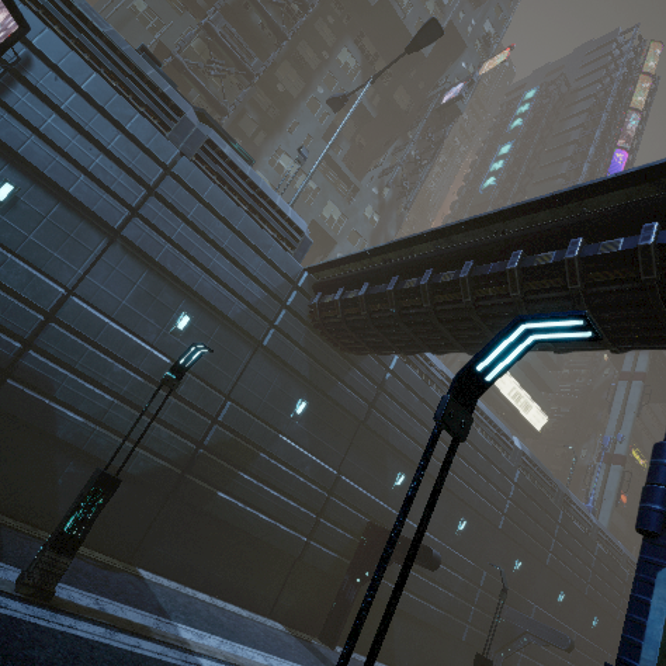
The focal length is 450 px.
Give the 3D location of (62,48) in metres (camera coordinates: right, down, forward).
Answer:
(-7.87, -8.21, 12.99)

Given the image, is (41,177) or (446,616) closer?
(41,177)

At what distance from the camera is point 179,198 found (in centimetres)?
1488

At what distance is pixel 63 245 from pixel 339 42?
113 feet

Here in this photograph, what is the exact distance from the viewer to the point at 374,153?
147 feet

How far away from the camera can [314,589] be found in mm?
17602

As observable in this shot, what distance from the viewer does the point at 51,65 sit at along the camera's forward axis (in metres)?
12.9

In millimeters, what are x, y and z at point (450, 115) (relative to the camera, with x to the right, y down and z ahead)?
(10985, -20475, 44247)

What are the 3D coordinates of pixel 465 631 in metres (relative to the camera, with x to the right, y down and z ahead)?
(6.82, 15.50, 23.01)

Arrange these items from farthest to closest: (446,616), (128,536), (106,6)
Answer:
(106,6)
(446,616)
(128,536)

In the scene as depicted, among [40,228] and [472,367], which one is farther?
[40,228]

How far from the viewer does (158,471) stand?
13.9m

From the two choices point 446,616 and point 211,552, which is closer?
point 211,552

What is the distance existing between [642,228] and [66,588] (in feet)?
45.5

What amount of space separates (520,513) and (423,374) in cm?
1128

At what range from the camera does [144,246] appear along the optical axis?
14.1m

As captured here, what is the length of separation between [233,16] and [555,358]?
46.1 m

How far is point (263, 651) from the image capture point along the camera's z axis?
40.1 ft

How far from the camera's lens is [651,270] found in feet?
28.9

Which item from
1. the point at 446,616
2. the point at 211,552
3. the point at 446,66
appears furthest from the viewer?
the point at 446,66

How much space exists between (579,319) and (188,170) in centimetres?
1448

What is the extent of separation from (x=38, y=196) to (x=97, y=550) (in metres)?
10.6

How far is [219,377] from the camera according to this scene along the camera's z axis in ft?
51.3
